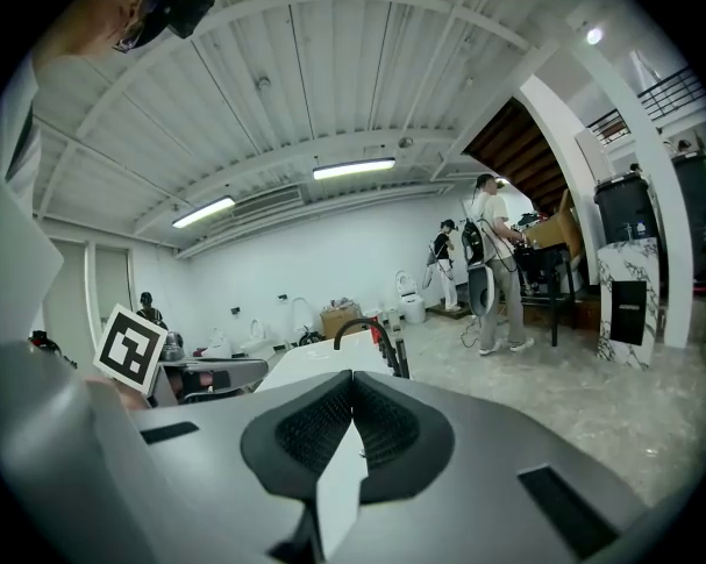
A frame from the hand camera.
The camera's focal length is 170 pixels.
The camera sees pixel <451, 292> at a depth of 3.44 metres.
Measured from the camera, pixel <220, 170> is 2.26 metres away.
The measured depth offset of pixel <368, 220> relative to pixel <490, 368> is 2.79 metres.
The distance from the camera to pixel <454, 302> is 3.46 metres.
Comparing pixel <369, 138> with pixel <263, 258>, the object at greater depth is pixel <263, 258>.
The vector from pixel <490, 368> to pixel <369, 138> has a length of 3.69 metres.
